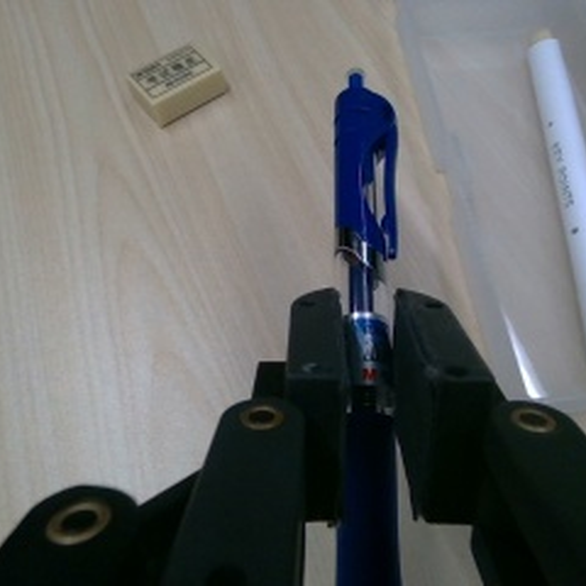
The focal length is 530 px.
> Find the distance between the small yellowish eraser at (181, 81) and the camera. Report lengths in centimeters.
It's roughly 20.5 centimeters from the lens.
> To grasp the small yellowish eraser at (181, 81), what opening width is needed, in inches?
0.9 inches or so.
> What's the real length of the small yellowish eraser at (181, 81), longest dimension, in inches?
Approximately 1.3 inches.
